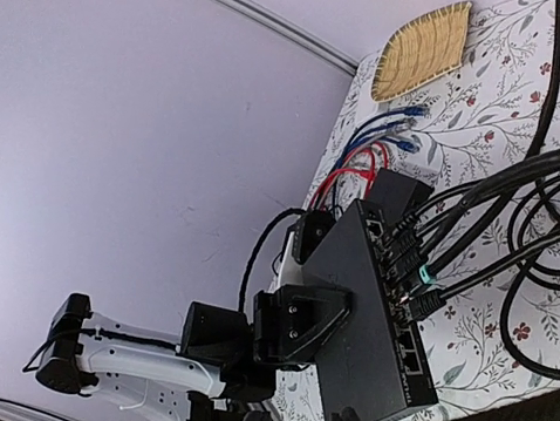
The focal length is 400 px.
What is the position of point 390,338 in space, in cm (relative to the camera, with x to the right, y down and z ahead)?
(6.6, 7.7, 22.6)

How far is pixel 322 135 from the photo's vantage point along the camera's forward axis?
896mm

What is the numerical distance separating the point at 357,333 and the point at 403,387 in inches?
2.38

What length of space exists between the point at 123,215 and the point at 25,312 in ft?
1.00

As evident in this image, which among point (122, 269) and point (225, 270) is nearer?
point (122, 269)

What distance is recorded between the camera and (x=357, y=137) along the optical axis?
26.65 inches

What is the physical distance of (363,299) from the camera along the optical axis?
0.864ft

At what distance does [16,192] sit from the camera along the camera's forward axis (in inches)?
26.71

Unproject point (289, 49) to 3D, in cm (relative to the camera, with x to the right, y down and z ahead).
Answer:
(2.0, -36.0, 84.7)

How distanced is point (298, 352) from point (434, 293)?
13.3cm

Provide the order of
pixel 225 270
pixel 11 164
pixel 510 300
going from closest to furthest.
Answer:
pixel 510 300 < pixel 11 164 < pixel 225 270

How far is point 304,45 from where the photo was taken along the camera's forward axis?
0.84 metres

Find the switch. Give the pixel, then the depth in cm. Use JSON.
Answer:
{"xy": [371, 318], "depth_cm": 24.8}

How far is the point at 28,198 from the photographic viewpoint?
2.257 feet

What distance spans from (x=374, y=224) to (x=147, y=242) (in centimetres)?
60.5

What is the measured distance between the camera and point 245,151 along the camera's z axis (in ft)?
2.75

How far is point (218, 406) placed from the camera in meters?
0.67

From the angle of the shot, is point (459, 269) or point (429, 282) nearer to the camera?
point (429, 282)
